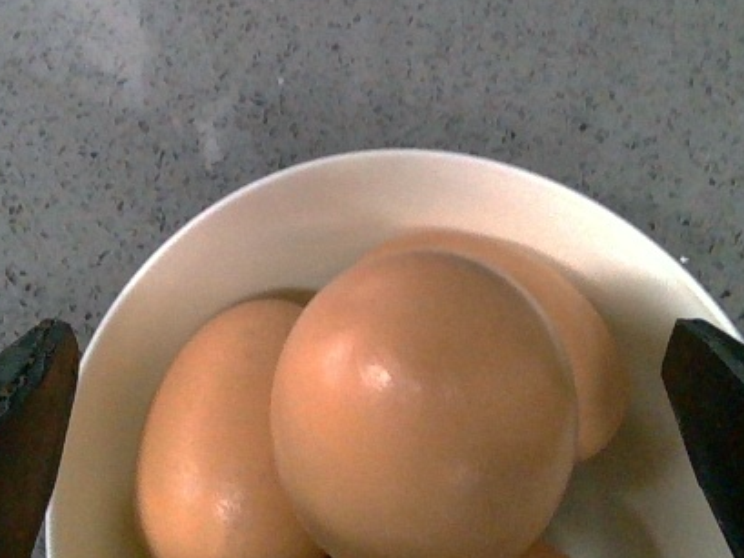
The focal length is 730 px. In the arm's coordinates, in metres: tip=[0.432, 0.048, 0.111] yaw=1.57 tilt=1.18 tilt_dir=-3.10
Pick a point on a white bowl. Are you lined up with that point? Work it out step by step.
White bowl: pixel (326, 206)
Where the gripper would land if lowered vertically: (354, 340)
Gap right in the image: about -0.005 m
Gap up in the image: about 0.040 m
Image right, in the arm's axes = (cos(yaw), sin(yaw)) = (cos(1.57), sin(1.57)) = (0.001, 1.000)
Image up, in the arm's axes = (-sin(yaw), cos(yaw)) = (-1.000, 0.001)
Move = gap right * image right + gap up * image up = -0.005 * (0.001, 1.000) + 0.040 * (-1.000, 0.001) = (-0.040, -0.005) m
New position = tip + move = (0.432, 0.048) + (-0.040, -0.005) = (0.392, 0.043) m
Distance to move = sqrt((-0.040)^2 + (-0.005)^2) = 0.040 m
Lined up (within 0.02 m)? 0.040 >= 0.02, so no
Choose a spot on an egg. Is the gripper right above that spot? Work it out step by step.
Egg: pixel (424, 395)
Where the gripper would land if lowered vertically: (354, 340)
Gap right in the image: about 0.008 m
Gap up in the image: about -0.011 m
Image right, in the arm's axes = (cos(yaw), sin(yaw)) = (cos(1.57), sin(1.57)) = (0.001, 1.000)
Image up, in the arm's axes = (-sin(yaw), cos(yaw)) = (-1.000, 0.001)
Move = gap right * image right + gap up * image up = 0.008 * (0.001, 1.000) + (-0.011) * (-1.000, 0.001) = (0.011, 0.008) m
New position = tip + move = (0.432, 0.048) + (0.011, 0.008) = (0.443, 0.056) m
Distance to move = sqrt(0.011^2 + 0.008^2) = 0.014 m
Lined up (within 0.02 m)? 0.014 < 0.02, so yes
